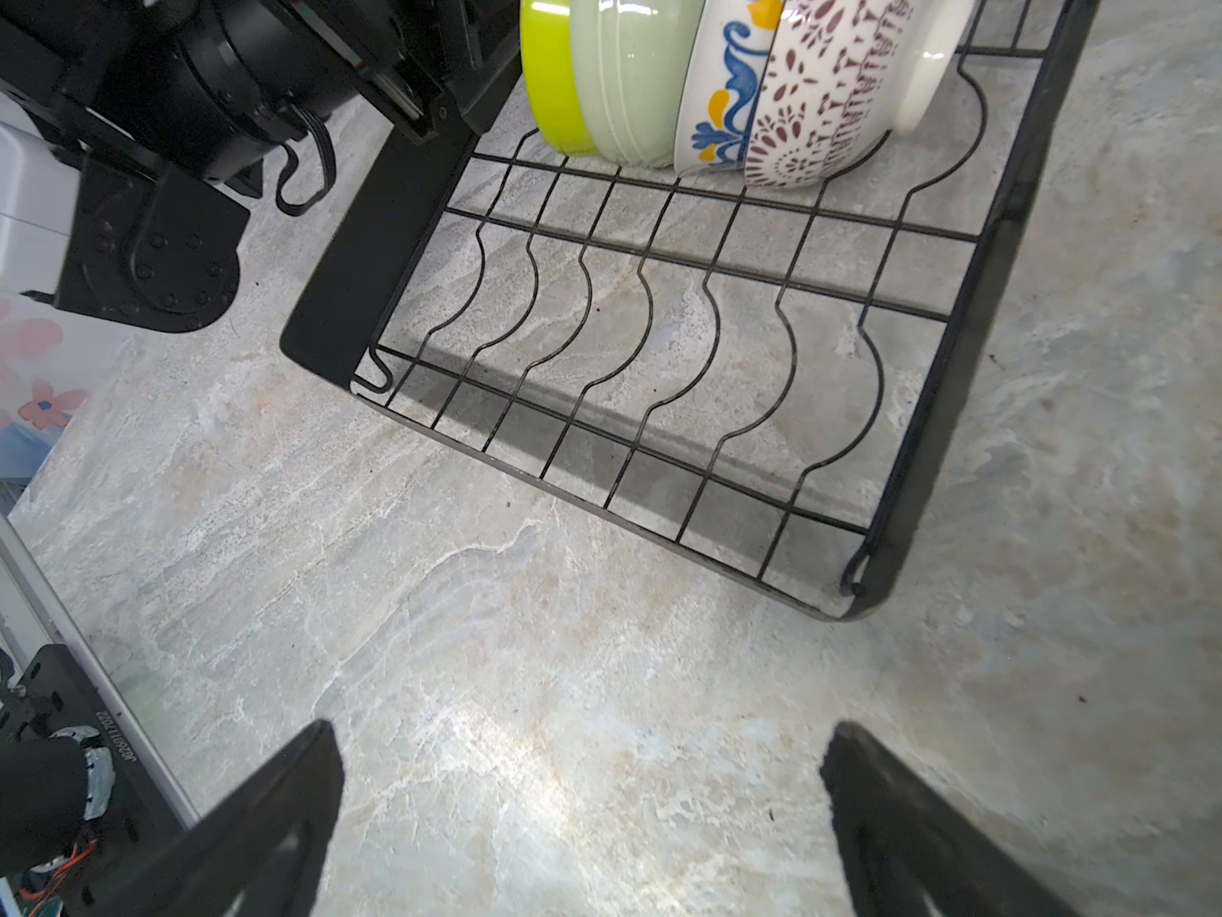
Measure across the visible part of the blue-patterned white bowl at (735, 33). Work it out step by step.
Actual size ≈ 2.9 cm
Edges: (687, 75), (758, 93)
Size in pixels = sqrt((758 - 687)^2 + (93 - 75)^2) = 73 px
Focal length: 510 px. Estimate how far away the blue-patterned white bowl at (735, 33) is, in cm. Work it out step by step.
Depth = focal length * actual size / size in pixels = 510 * 2.9 / 73 = 20.3 cm
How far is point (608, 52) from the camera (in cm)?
21.5
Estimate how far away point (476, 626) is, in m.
0.269
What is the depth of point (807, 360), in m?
0.243
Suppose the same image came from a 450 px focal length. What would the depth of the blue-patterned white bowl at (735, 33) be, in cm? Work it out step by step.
Depth = focal length * actual size / size in pixels = 450 * 2.9 / 73 = 17.9 cm
